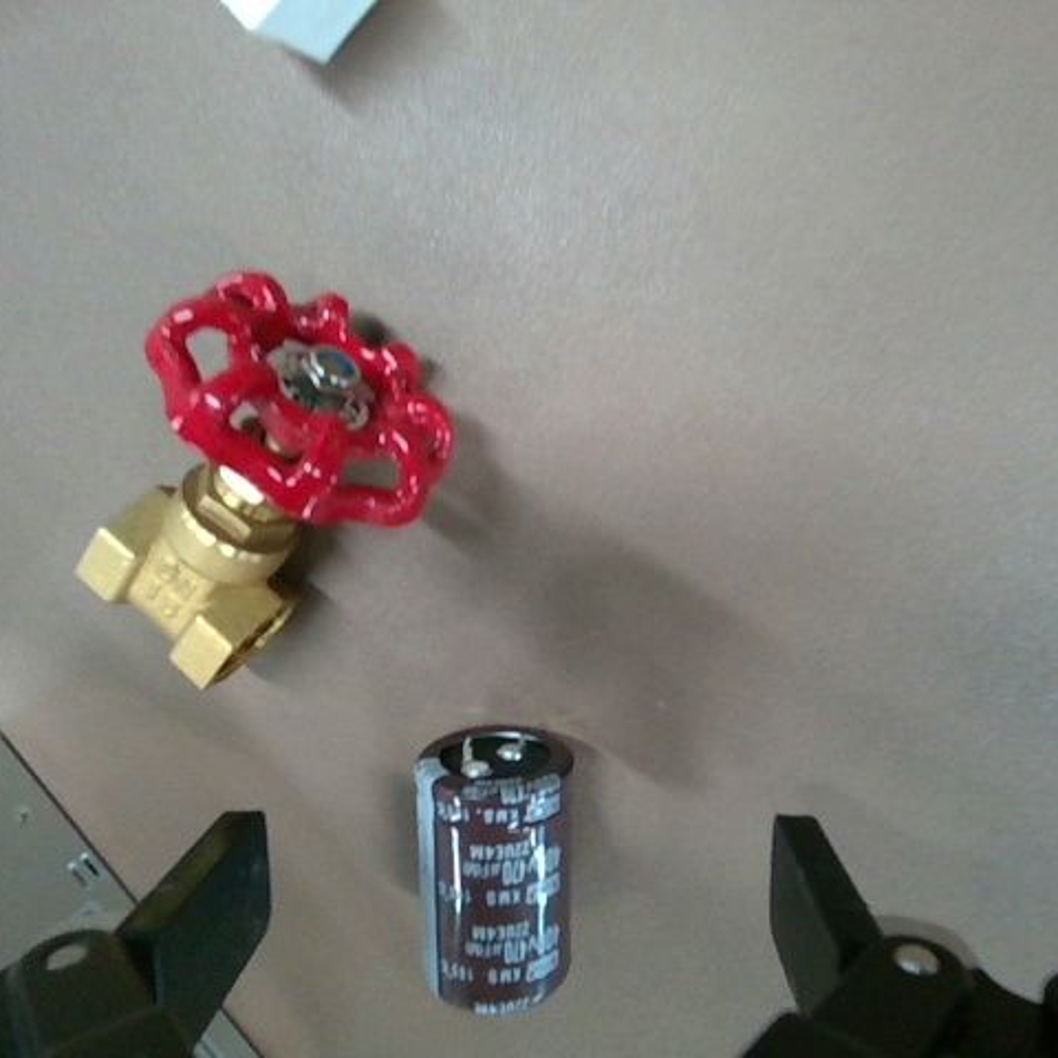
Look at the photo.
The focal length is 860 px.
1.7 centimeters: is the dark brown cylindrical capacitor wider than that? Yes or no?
yes
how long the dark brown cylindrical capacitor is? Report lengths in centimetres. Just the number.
5.2
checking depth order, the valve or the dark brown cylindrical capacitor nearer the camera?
valve
